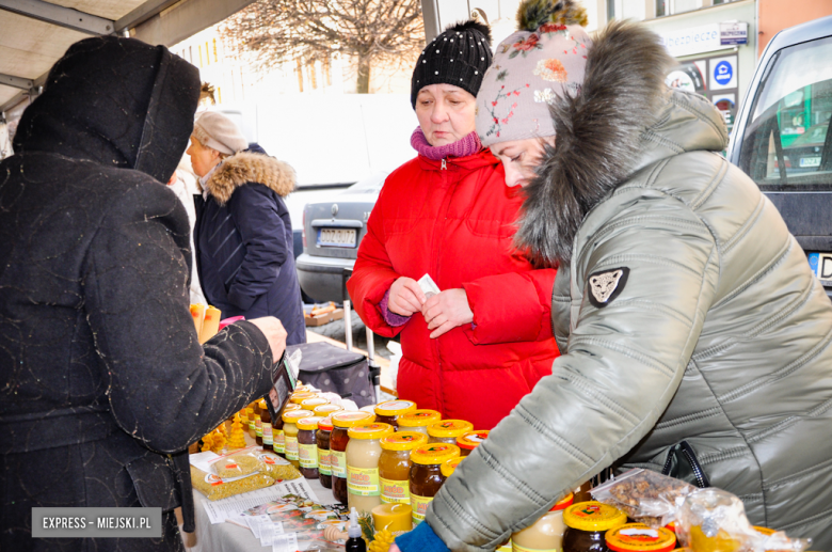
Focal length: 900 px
Farther one, the leaflet on table located at (256, 500) or the spot at pixel (17, 279)?
The leaflet on table located at (256, 500).
distance from camera to the black knit hat with pompom located at (454, 59)?
Roughly 7.2 feet.
Which of the two, the spot at pixel (792, 37) or the spot at pixel (54, 219), is further from the camera?
The spot at pixel (792, 37).
Roughly how far is the black knit hat with pompom located at (454, 59) from the spot at pixel (54, 219) in the actual scene?
Roughly 3.8 feet.
